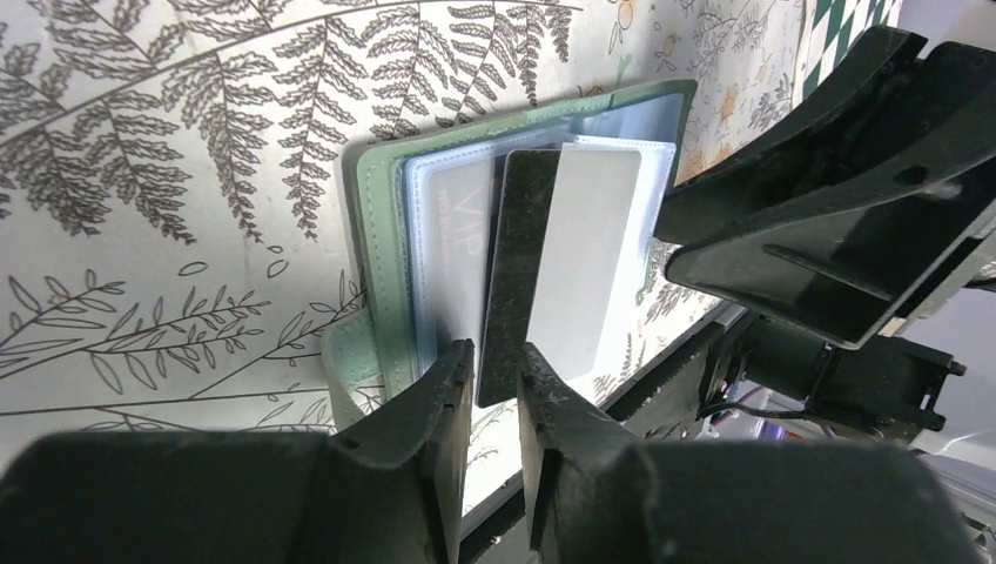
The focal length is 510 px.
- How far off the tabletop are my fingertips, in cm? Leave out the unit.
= 1.8
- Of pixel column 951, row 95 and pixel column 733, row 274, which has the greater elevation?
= pixel column 951, row 95
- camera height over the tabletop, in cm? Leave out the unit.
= 10.2
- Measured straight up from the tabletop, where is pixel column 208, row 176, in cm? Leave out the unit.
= 0.0
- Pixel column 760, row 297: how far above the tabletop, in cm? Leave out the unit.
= 6.4
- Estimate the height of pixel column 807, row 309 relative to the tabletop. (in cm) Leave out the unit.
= 7.8
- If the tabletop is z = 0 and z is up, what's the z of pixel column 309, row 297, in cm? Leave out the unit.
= 0.0
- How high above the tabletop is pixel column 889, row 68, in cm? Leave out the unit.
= 7.3
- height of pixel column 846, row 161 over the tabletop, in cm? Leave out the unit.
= 7.0
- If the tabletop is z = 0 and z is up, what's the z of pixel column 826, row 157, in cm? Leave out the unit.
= 6.4
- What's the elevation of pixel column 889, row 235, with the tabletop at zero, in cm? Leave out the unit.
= 9.3
